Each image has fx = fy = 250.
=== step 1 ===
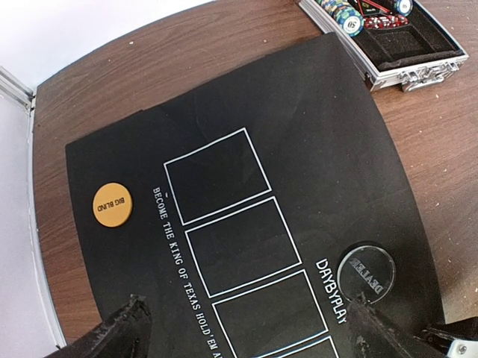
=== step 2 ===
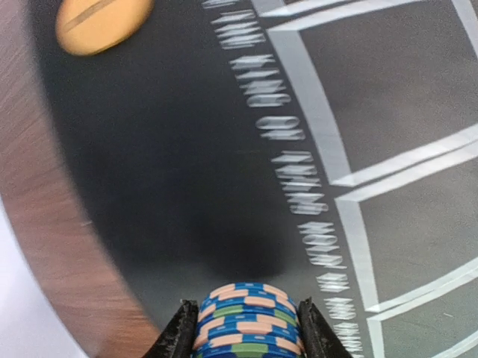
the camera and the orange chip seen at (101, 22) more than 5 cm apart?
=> yes
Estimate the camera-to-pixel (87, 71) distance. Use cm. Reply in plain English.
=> The camera is 10.2 cm from pixel (87, 71).
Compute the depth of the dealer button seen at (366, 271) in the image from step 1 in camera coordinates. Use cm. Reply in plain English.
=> Maybe 22.0 cm.
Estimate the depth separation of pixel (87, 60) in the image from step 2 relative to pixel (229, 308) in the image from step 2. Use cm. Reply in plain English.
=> by 2.5 cm
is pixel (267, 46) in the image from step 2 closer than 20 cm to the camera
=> yes
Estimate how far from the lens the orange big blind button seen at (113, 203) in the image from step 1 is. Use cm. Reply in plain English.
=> It's roughly 25.3 cm from the lens.
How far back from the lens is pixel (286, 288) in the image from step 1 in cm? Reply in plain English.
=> 22.4 cm or so.
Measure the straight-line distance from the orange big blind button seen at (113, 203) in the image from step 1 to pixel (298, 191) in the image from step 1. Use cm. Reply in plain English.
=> I get 20.0 cm.
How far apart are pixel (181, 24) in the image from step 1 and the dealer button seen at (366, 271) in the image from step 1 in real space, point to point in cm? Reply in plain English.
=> The distance is about 40.8 cm.
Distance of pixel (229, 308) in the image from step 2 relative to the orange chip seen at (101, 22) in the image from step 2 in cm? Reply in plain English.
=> About 13.9 cm, straight-line.
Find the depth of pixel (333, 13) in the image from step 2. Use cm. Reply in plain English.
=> 8.1 cm.
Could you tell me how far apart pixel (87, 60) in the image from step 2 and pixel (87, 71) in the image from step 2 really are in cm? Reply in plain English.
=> Straight line: 0.6 cm.
